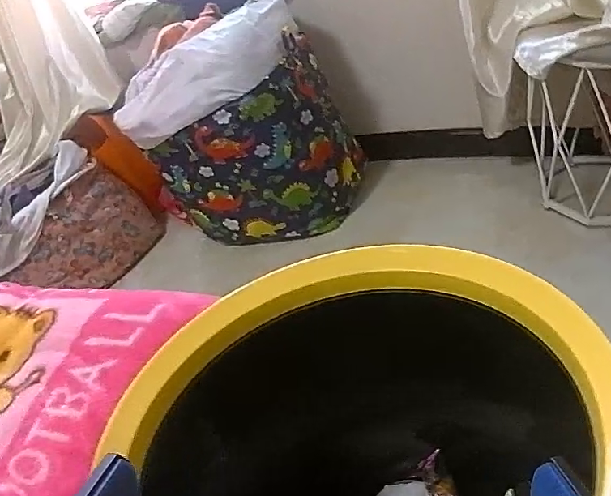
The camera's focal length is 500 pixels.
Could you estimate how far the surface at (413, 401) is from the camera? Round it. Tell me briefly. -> 14 inches, roughly.
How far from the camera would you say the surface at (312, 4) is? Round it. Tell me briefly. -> Depth: 52 inches.
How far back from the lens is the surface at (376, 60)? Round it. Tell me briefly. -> Roughly 54 inches from the viewpoint.
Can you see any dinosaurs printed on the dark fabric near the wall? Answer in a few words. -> Yes, colourful dinosaurs.
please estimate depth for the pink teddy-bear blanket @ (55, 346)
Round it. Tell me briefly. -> Roughly 16 inches from the viewpoint.
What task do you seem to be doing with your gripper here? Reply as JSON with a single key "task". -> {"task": "dropping trash into a bin"}
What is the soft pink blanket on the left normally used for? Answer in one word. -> Warmth
